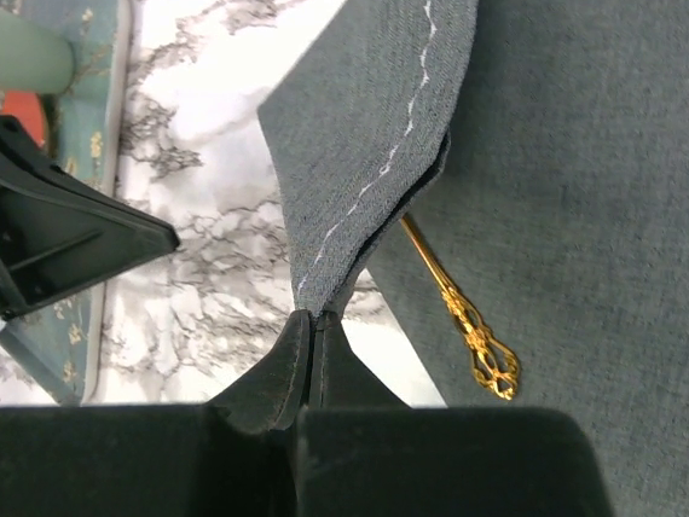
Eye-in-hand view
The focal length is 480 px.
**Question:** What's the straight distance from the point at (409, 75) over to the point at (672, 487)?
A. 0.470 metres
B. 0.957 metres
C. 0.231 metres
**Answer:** C

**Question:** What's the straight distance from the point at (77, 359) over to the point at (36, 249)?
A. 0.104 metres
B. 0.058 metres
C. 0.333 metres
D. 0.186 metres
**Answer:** C

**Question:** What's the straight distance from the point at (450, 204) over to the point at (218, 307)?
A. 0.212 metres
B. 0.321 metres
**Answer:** A

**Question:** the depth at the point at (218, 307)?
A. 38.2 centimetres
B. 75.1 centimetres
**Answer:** A

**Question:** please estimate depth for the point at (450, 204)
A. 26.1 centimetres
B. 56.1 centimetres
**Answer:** A

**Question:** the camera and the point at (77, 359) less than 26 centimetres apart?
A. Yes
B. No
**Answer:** B

